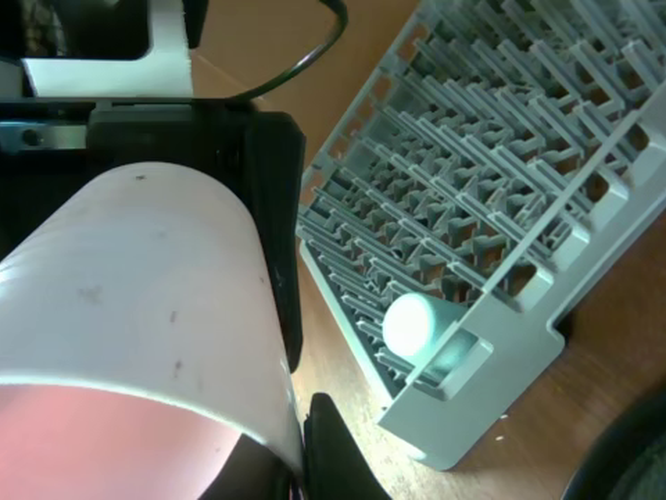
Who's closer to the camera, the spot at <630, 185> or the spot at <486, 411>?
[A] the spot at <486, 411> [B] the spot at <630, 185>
[B] the spot at <630, 185>
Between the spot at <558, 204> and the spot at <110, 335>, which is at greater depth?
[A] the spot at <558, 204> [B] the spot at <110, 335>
[A] the spot at <558, 204>
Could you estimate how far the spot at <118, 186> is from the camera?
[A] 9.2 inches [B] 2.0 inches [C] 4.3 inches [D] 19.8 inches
[C] 4.3 inches
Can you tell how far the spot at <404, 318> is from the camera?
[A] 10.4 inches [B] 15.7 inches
[B] 15.7 inches
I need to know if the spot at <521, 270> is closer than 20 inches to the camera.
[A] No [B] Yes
[B] Yes
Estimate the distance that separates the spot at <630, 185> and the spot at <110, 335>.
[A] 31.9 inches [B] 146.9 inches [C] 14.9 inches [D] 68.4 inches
[C] 14.9 inches
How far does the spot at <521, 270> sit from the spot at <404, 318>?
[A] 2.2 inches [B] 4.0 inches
[B] 4.0 inches
